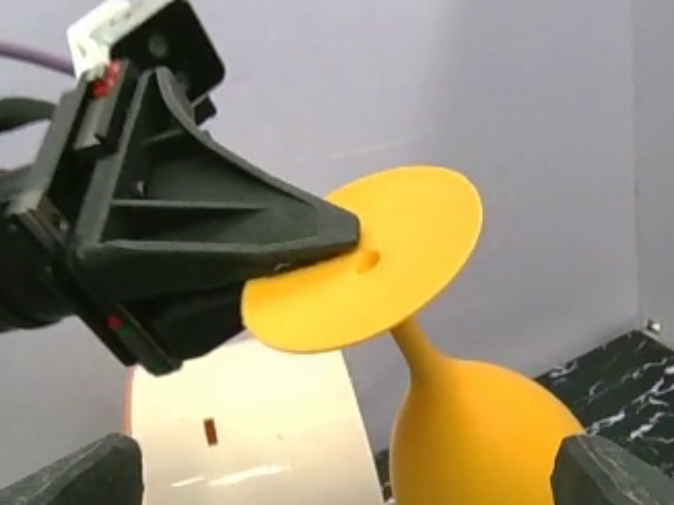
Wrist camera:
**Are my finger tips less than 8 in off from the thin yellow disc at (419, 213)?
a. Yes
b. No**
a.

